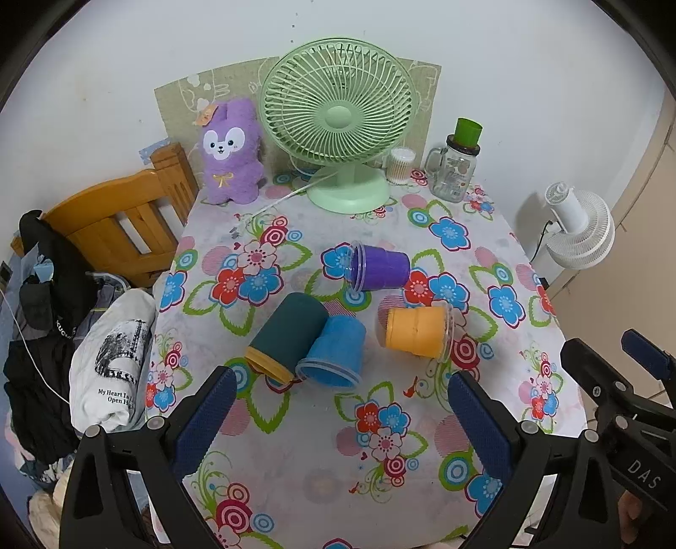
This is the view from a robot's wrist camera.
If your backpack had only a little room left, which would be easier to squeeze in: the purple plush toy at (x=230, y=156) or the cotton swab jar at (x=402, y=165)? The cotton swab jar
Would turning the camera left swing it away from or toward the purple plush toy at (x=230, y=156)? Toward
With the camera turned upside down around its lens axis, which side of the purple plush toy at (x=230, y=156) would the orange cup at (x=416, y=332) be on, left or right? Left
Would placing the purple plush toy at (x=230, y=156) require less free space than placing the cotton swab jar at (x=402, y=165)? No
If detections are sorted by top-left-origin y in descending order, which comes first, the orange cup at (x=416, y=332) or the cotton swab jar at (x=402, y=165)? The orange cup
